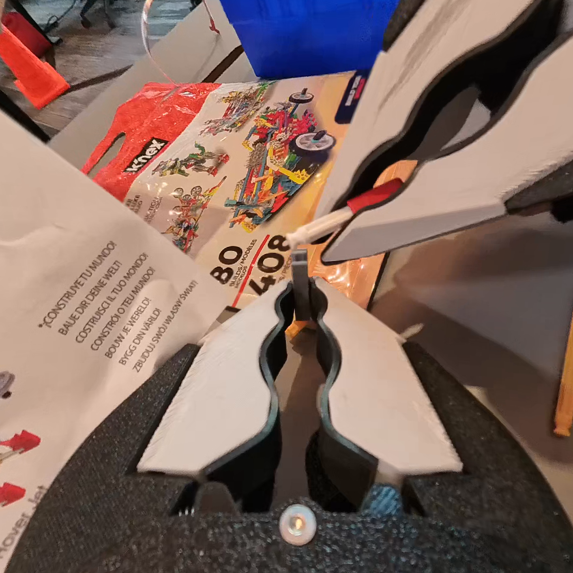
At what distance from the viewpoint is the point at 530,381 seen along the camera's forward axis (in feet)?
0.478

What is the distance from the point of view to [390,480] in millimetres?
58

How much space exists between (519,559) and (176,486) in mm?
58

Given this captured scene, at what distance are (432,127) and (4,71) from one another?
14.666 ft

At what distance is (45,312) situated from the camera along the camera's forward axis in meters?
0.078

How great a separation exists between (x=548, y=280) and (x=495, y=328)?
1.59 inches

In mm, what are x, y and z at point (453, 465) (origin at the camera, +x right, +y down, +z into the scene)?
(33, 35, 59)

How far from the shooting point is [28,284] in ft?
0.252

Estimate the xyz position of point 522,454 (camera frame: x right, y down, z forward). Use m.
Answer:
(0.048, 0.034, 0.060)

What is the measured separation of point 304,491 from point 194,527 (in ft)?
0.404

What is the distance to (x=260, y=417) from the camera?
71 mm

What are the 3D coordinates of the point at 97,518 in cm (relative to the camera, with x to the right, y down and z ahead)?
(-3.2, 4.0, 5.4)

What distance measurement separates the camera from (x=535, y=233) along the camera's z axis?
0.606 ft

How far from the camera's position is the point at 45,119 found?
2.519 meters

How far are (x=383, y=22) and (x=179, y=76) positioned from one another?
0.873 feet

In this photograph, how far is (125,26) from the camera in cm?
294.9

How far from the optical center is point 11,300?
7.5 cm

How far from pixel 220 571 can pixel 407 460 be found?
38mm
